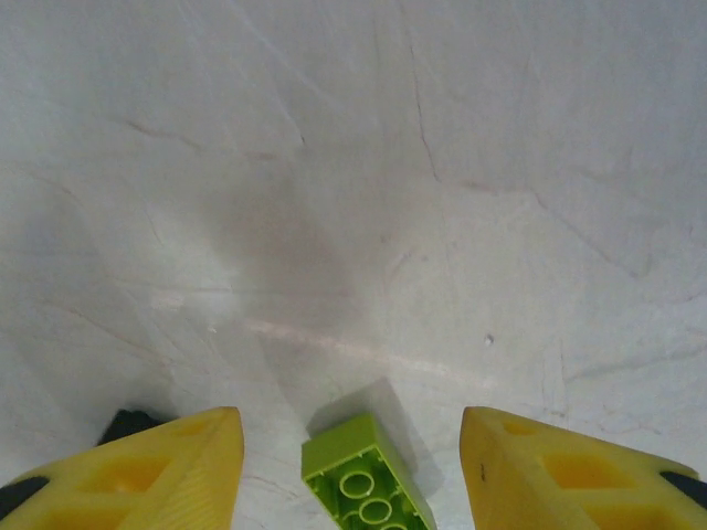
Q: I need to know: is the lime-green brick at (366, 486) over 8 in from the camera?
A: No.
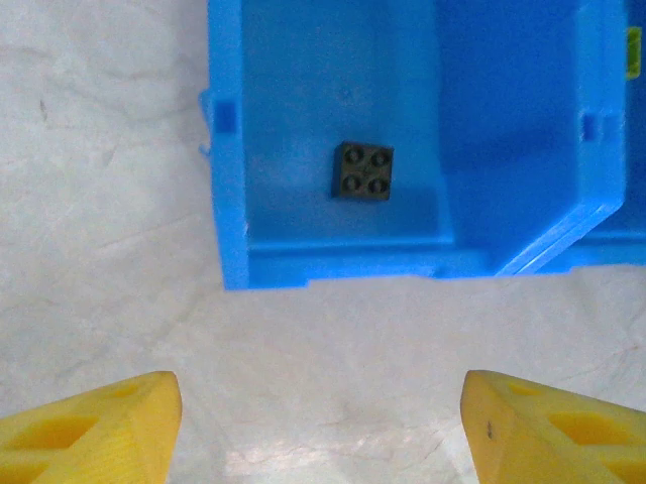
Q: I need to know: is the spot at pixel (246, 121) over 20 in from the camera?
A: No.
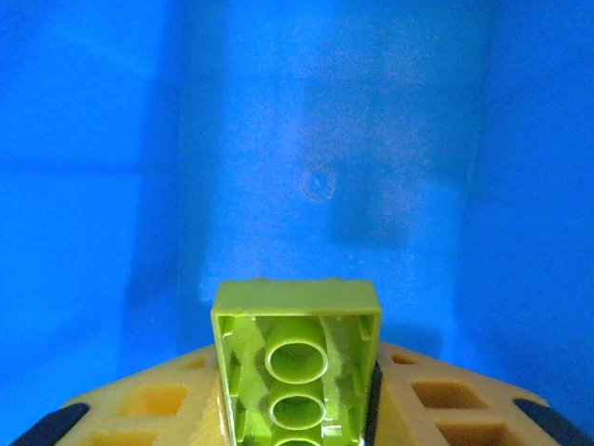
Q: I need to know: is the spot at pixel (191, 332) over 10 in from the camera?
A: No.
